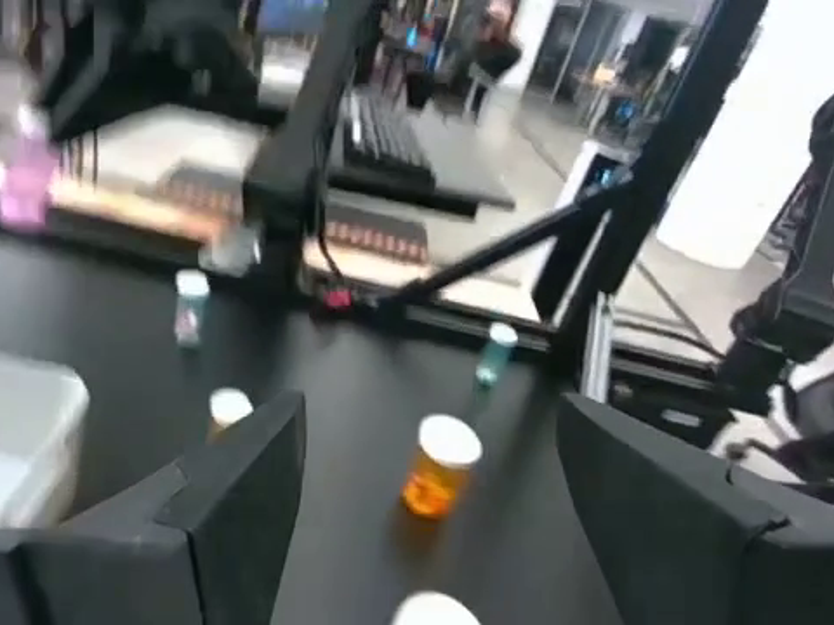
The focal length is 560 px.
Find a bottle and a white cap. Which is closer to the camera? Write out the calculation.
Bottle: at (33, 165), depth ≈ 31.7 cm
White cap: at (450, 443), depth ≈ 41.4 cm
Compare the depths: 31.7 < 41.4
Closer to the camera: bottle
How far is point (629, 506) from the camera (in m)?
0.081
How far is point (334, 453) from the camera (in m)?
0.470
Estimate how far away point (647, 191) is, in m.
0.582
